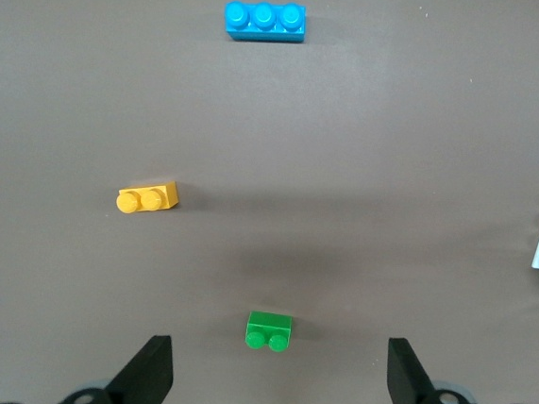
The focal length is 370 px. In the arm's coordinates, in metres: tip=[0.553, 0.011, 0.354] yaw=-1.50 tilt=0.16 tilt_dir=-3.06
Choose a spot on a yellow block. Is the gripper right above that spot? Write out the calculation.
Yellow block: pixel (156, 197)
Spot straight below the gripper: (296, 188)
Gap right in the image: about -0.178 m
Gap up in the image: about 0.002 m
Image right, in the arm's axes = (cos(yaw), sin(yaw)) = (cos(-1.50), sin(-1.50)) = (0.071, -0.997)
Image up, in the arm's axes = (-sin(yaw), cos(yaw)) = (0.997, 0.071)
Move = gap right * image right + gap up * image up = -0.178 * (0.071, -0.997) + 0.002 * (0.997, 0.071) = (-0.011, 0.178) m
Target = tip + move = (0.553, 0.011) + (-0.011, 0.178) = (0.542, 0.189) m
Distance to move = sqrt((-0.011)^2 + 0.178^2) = 0.178 m
Lined up (within 0.02 m)? 0.178 >= 0.02, so no
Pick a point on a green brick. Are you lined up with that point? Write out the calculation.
Green brick: pixel (269, 329)
Spot straight below the gripper: (296, 188)
Gap right in the image: about -0.044 m
Gap up in the image: about -0.195 m
Image right, in the arm's axes = (cos(yaw), sin(yaw)) = (cos(-1.50), sin(-1.50)) = (0.071, -0.997)
Image up, in the arm's axes = (-sin(yaw), cos(yaw)) = (0.997, 0.071)
Move = gap right * image right + gap up * image up = -0.044 * (0.071, -0.997) + (-0.195) * (0.997, 0.071) = (-0.198, 0.030) m
Target = tip + move = (0.553, 0.011) + (-0.198, 0.030) = (0.355, 0.041) m
Distance to move = sqrt((-0.198)^2 + 0.030^2) = 0.200 m
Lined up (within 0.02 m)? 0.200 >= 0.02, so no
